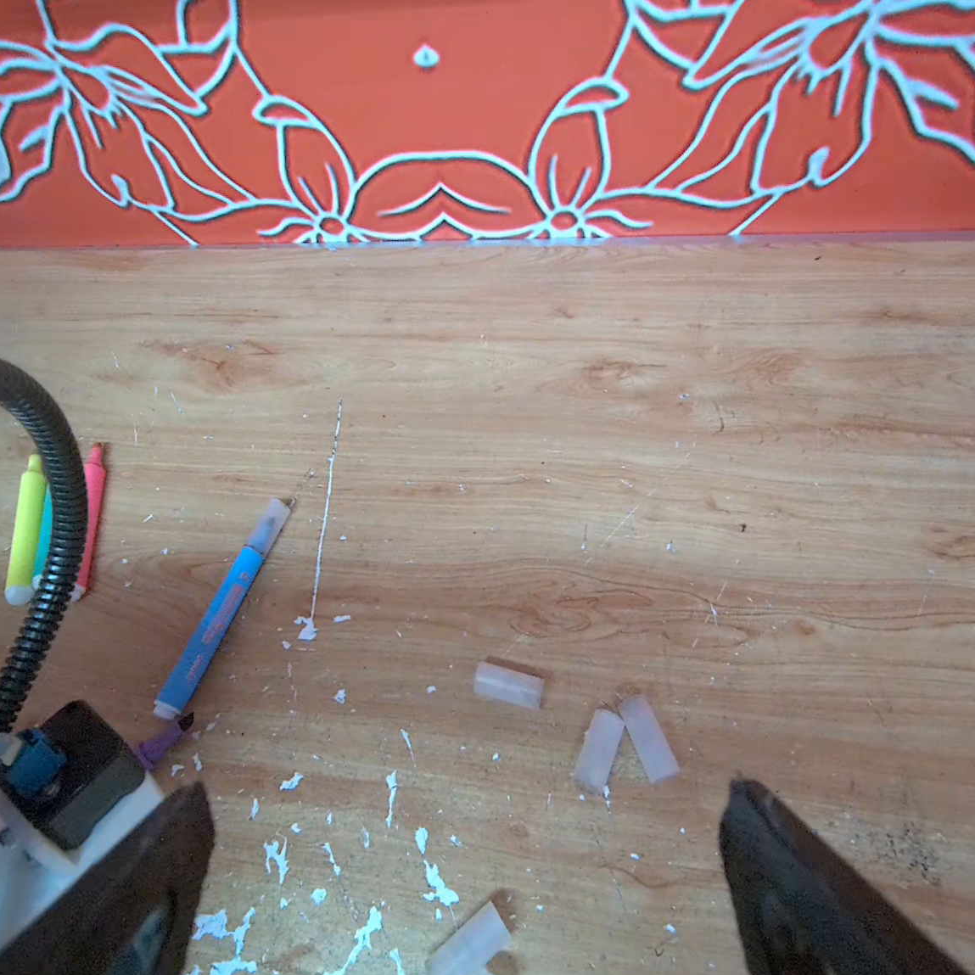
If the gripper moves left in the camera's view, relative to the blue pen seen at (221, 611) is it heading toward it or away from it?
toward it
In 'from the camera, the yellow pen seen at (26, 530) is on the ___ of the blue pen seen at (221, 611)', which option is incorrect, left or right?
right
